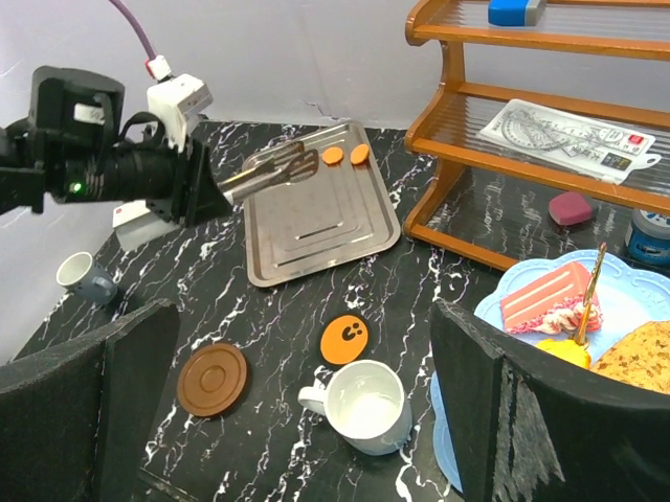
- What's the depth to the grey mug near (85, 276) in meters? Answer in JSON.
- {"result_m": 0.74}
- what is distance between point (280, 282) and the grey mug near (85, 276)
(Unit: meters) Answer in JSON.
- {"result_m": 0.33}
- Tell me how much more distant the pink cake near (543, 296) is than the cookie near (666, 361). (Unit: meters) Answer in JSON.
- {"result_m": 0.05}
